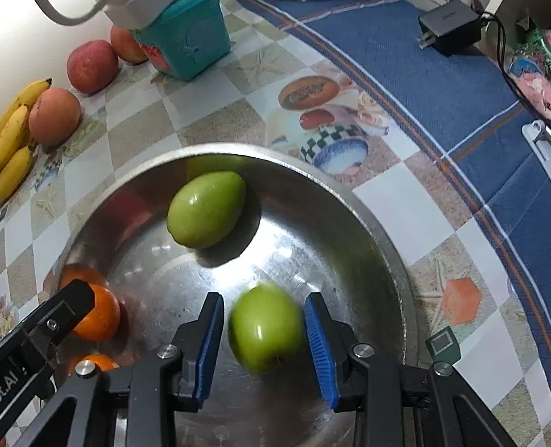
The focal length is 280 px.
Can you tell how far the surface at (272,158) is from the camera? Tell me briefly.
Estimated at 15.4 centimeters.
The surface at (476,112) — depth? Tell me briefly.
Approximately 18.5 centimeters.
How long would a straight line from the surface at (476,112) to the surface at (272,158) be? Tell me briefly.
Just about 20.0 centimeters.
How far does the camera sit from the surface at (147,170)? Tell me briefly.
Approximately 16.8 centimeters.
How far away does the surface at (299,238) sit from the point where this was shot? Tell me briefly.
Close to 16.8 centimeters.
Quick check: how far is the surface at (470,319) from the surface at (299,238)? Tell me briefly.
~12.6 centimeters
